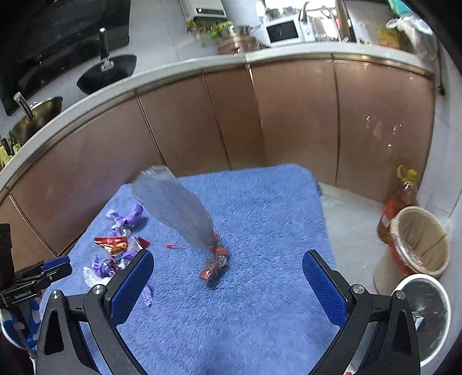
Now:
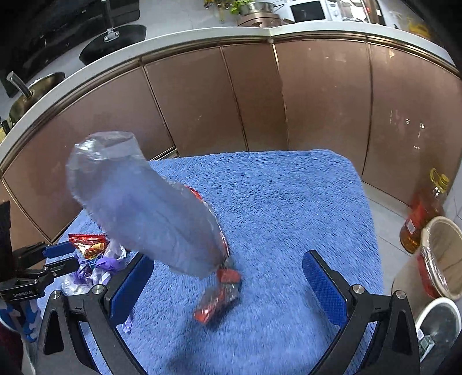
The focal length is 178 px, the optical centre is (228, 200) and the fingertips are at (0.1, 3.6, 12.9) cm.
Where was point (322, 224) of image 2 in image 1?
[282, 217]
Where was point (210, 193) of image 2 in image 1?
[202, 203]
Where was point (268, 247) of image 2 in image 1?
[245, 234]
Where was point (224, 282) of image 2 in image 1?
[218, 254]
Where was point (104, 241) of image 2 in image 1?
[125, 241]
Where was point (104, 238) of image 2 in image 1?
[125, 239]
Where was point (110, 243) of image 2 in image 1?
[130, 242]
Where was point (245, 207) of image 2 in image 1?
[228, 210]
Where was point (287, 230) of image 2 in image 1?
[257, 223]
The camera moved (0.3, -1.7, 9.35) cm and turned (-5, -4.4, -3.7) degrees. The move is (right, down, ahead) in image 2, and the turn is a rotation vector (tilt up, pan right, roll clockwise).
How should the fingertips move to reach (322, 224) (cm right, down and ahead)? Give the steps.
In image 1: (282, 217)
Lens distortion: too large to triangulate
Estimated depth ~ 17.0 cm
Right of the camera ~ 10.1 cm
Down from the camera ~ 2.6 cm
Offset = (right, down, depth) - fingertips = (10.1, 2.6, 17.0) - (0.1, 3.6, 12.9) = (10.0, -1.0, 4.1) cm
Between the fingers? no
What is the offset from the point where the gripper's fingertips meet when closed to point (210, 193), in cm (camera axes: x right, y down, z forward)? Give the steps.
In image 1: (202, 203)
Lens distortion: small
Corrected for the turn = (202, 203) rotated by (5, 4.4, 3.7) degrees = (216, 186)
Disparity in y = 186 - 193 = -7 px, too small to triangulate
Estimated depth ~ 25.5 cm
Right of the camera = (x - centre x) * depth / focal length = (210 - 228) * 25.5 / 178 = -2.6 cm
Down from the camera = (y - centre y) * depth / focal length = (193 - 200) * 25.5 / 178 = -1.0 cm
Offset = (right, down, depth) - fingertips = (-2.6, -1.0, 25.5) - (0.1, 3.6, 12.9) = (-2.7, -4.6, 12.6) cm
Between the fingers? no
